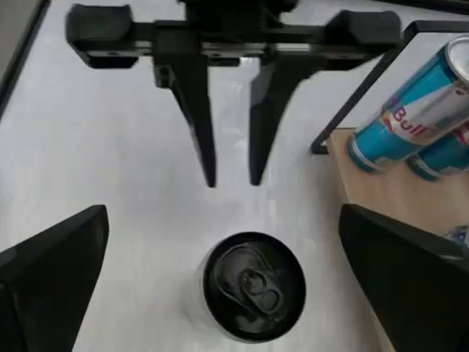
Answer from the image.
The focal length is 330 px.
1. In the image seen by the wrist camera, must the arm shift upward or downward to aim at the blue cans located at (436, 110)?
up
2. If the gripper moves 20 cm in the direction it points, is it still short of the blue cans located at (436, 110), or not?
no
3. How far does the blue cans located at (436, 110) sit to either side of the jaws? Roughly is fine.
right 17 cm
